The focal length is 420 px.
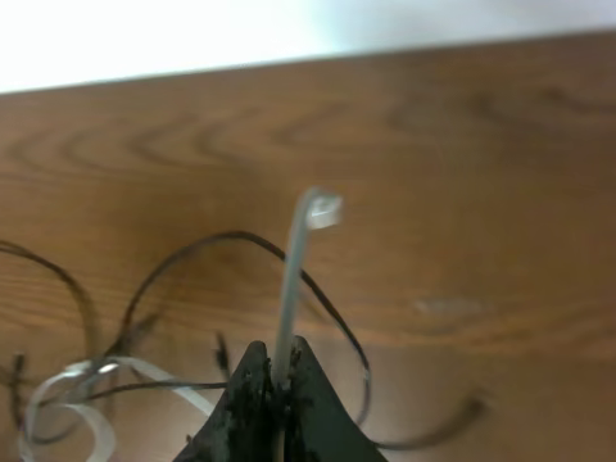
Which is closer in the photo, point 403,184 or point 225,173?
point 403,184

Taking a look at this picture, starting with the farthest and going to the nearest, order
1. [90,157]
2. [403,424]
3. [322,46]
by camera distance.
1. [90,157]
2. [322,46]
3. [403,424]

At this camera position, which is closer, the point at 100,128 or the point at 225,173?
the point at 225,173

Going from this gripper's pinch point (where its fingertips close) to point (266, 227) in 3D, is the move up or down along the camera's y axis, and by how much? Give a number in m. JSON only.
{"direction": "up", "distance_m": 0.038}

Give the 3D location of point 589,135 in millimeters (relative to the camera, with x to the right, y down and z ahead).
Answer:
(297, -102, 469)

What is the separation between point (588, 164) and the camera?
0.463 metres

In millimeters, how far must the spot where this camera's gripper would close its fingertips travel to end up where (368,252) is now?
385

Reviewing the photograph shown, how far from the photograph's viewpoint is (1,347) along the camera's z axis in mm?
503

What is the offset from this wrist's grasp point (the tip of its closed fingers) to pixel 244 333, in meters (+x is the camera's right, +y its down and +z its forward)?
(-0.063, 0.081, 0.374)

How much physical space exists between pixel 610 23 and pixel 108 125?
61.5 cm

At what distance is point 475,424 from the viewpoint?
1.384 ft

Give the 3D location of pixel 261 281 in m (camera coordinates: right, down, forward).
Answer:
(-0.055, 0.058, 0.479)

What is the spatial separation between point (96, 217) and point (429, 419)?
1.507 feet

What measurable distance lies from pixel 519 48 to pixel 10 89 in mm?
700

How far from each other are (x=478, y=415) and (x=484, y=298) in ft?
0.374

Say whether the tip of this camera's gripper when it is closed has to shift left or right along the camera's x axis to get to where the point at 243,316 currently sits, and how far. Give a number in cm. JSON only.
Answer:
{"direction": "left", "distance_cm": 6.5}

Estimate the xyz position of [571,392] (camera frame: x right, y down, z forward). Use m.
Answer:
(0.248, 0.153, 0.419)

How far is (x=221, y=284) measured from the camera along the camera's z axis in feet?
1.589

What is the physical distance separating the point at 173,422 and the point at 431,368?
0.287 metres

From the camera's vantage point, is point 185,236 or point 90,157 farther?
point 90,157

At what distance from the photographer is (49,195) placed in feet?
1.780

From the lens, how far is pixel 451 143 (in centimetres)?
48.6

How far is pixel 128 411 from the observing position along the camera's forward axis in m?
0.465

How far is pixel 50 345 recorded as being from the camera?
0.495 m

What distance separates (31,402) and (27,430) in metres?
0.033

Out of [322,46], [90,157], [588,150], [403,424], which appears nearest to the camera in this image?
[403,424]

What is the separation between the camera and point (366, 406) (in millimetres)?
437
